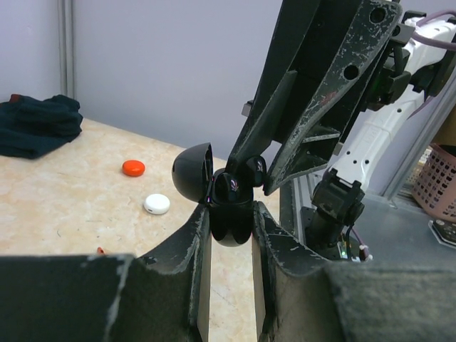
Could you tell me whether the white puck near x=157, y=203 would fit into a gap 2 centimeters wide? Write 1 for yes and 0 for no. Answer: 0
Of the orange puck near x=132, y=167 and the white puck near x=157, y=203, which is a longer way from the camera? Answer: The orange puck.
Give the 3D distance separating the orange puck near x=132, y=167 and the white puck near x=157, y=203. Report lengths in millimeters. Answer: 135 millimeters.
